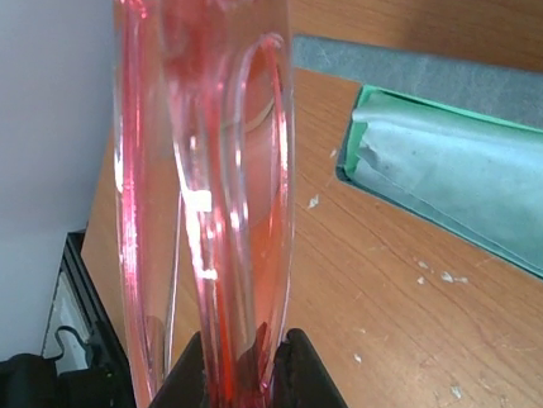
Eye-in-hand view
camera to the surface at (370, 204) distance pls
32.0cm
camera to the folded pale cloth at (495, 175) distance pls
25.1cm
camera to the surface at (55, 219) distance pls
79.3cm
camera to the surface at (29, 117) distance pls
69.0cm
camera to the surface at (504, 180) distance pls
24.8cm
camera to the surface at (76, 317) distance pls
75.7cm
